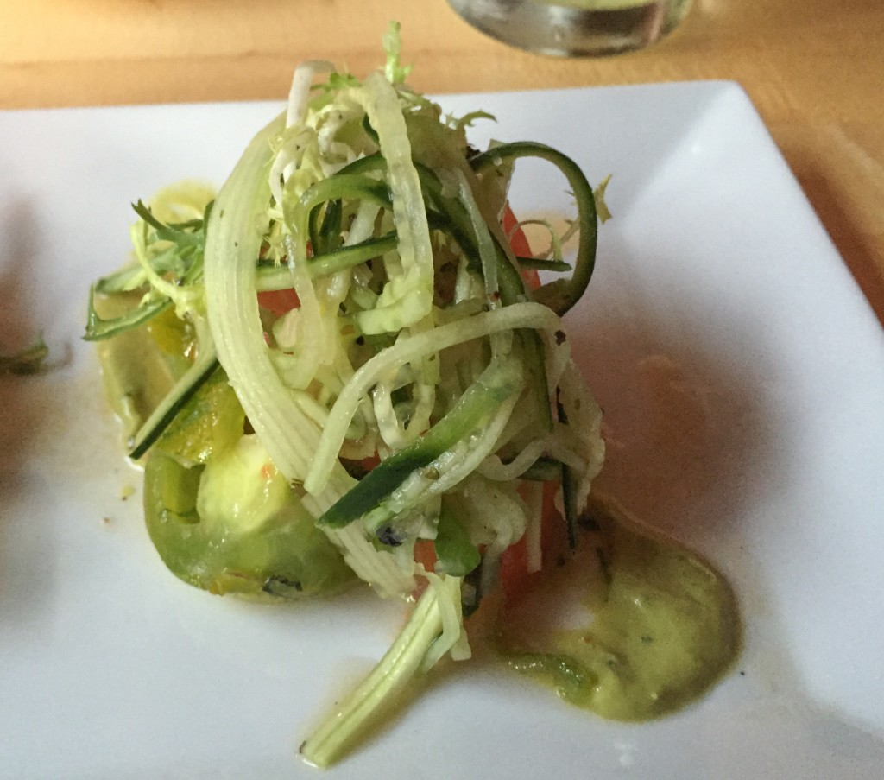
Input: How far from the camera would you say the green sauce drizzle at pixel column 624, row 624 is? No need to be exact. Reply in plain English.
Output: That's 19 centimeters.
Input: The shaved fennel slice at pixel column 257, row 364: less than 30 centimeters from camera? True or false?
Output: True.
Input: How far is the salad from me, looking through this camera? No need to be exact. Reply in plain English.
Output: I'd estimate 18 centimeters.
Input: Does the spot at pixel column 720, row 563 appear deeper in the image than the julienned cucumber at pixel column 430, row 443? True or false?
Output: True.
